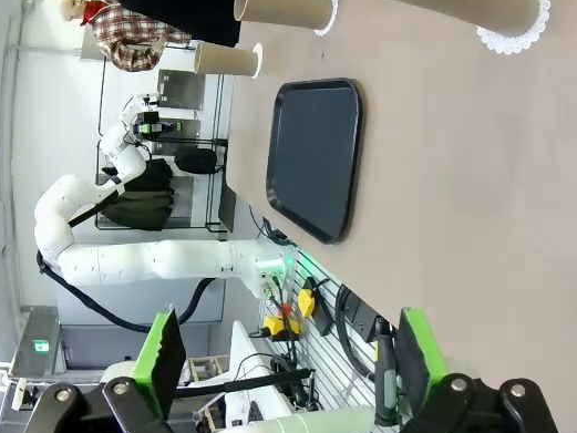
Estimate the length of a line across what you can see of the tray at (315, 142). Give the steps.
Actual span ~ 26.3 cm
Opposite edges: (305, 229), (321, 79)
Apparent span = sqrt((321 - 305)**2 + (229 - 79)**2) = 151 px
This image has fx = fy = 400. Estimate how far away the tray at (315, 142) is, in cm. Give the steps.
Depth = focal length * actual span / apparent span = 400 * 26.3 / 151 = 69.7 cm
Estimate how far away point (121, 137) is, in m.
1.172
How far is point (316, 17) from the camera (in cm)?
63.7
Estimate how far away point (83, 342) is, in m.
4.633
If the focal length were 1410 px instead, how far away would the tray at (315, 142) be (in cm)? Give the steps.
Depth = focal length * actual span / apparent span = 1410 * 26.3 / 151 = 245.6 cm
